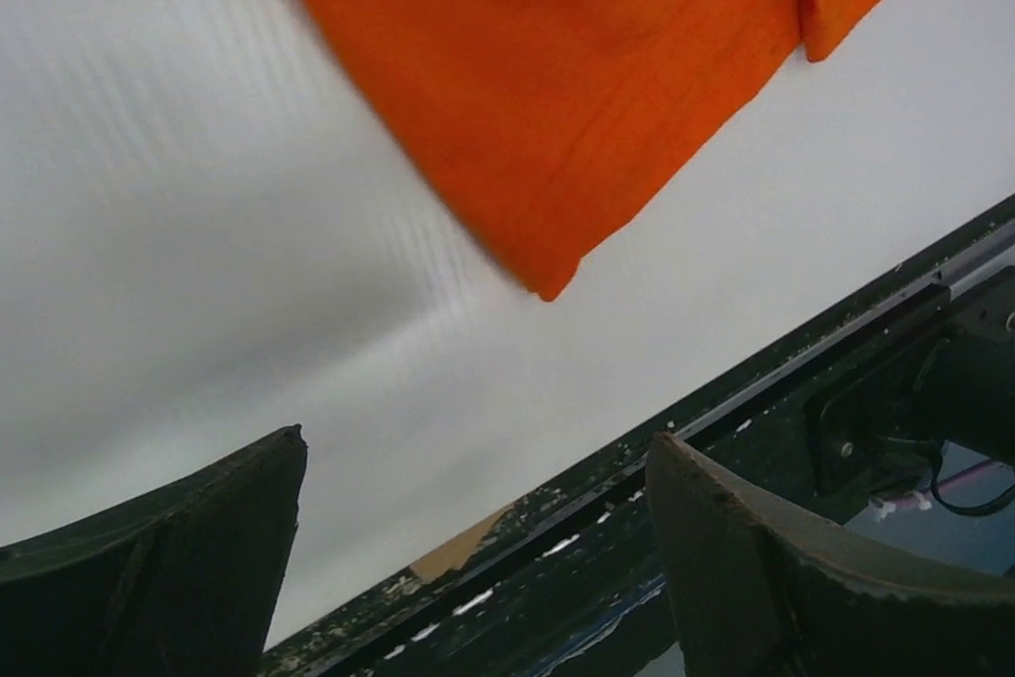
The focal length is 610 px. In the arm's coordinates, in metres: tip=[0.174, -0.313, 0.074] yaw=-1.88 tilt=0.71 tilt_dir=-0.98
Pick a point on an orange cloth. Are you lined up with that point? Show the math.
Orange cloth: pixel (564, 127)
Spot straight below the gripper: (394, 366)
Error right in the picture ≈ 0.057 m
Error up in the picture ≈ 0.076 m
Picture right, in the arm's axes = (cos(yaw), sin(yaw)) = (cos(-1.88), sin(-1.88)) = (-0.304, -0.953)
Picture up, in the arm's axes = (-sin(yaw), cos(yaw)) = (0.953, -0.304)
Move = error right × picture right + error up × picture up = 0.057 × (-0.304, -0.953) + 0.076 × (0.953, -0.304) = (0.055, -0.077) m
Target = tip + move = (0.174, -0.313) + (0.055, -0.077) = (0.229, -0.390) m
Length of the move = √(0.055² + (-0.077)²) = 0.095 m
Lined up (within 0.02 m)? 0.095 ≥ 0.02, so no
